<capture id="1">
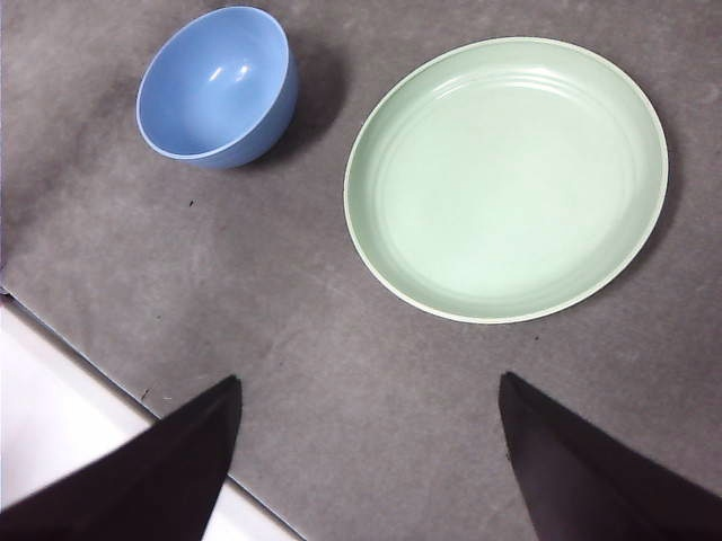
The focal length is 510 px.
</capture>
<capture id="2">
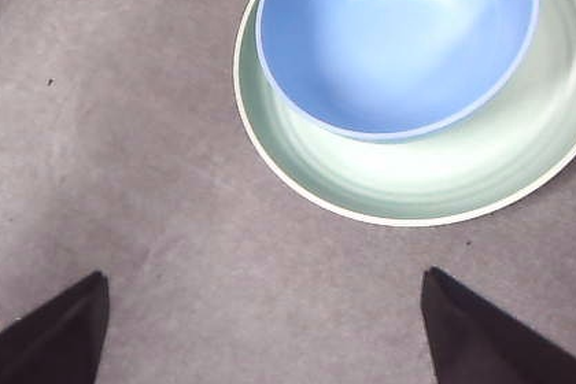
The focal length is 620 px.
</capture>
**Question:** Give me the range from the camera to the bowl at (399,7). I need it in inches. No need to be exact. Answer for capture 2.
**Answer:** 15 in

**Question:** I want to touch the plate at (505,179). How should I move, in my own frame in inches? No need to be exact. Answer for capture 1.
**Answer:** 4 in to the right, then 0 in up, then 10 in forward

